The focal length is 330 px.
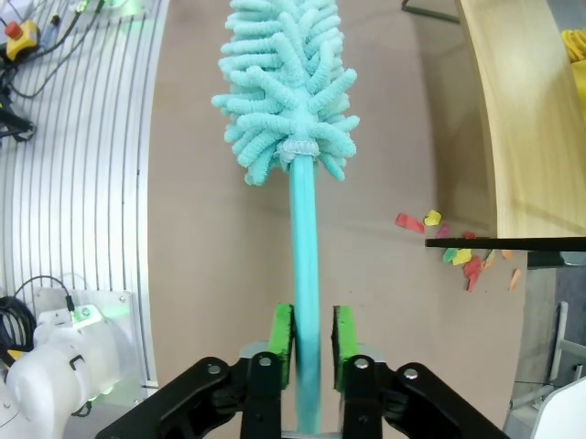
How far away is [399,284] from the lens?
1.326 feet

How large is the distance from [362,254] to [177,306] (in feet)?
0.784

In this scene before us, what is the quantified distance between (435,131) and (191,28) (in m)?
0.360

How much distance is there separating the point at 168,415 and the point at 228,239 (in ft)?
1.055

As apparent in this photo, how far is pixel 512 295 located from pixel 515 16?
1.179ft

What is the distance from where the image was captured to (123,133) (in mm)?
456

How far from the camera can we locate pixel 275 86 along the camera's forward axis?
0.429 feet

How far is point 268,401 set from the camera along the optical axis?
83 mm

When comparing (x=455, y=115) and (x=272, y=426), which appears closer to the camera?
(x=272, y=426)

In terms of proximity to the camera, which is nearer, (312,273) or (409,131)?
(312,273)

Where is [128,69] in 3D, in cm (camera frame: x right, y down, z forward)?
(-25.4, -25.8, 45.8)

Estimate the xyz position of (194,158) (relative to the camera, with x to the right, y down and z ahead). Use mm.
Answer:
(-112, -87, 394)

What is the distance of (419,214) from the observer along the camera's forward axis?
401mm

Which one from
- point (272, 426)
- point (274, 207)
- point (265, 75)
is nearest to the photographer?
point (272, 426)

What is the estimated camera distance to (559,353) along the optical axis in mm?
1044

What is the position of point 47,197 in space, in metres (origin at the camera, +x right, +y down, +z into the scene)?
(-0.412, -0.056, 0.474)

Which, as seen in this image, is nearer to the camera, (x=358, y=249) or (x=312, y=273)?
(x=312, y=273)

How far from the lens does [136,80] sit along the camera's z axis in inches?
17.92

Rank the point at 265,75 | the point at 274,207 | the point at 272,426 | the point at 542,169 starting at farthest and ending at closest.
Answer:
the point at 274,207 > the point at 542,169 > the point at 265,75 > the point at 272,426

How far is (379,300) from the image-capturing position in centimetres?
40.7

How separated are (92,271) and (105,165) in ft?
0.551

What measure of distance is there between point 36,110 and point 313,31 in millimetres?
607

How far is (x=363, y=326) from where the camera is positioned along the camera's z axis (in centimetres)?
40.9
